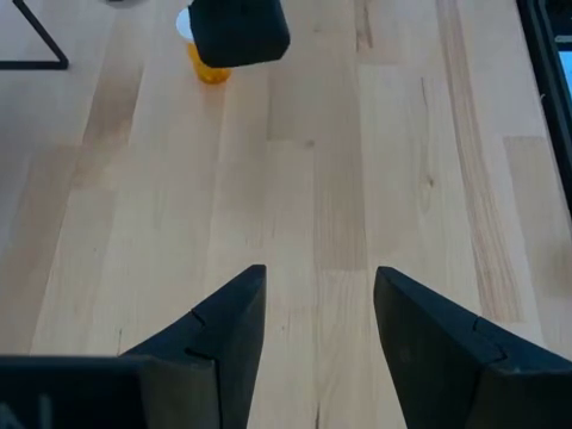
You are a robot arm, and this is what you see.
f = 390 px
Operator: Find the depth of pixel 219,128. Measure in cm. Format: JSON
Robot: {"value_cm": 39.5}
Operator: From where this photo was taken, how far away is pixel 455,349 (cm)? Format: JSON
Robot: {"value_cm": 6.3}
Operator: How much distance lies between pixel 47,144 and pixel 160,132, point to point (cm)? Format: JSON
Robot: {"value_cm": 11.7}
Operator: Answer this for the image: pixel 47,144 closer to the camera than pixel 497,284? Format: JSON
Robot: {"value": false}
Operator: Work out how far pixel 539,95 is from the camera's viewpoint. Measure in cm. Format: JSON
Robot: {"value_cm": 40.9}
Operator: Please give distance of pixel 539,95 from pixel 497,284. Measure in cm. Format: JSON
Robot: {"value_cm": 22.1}
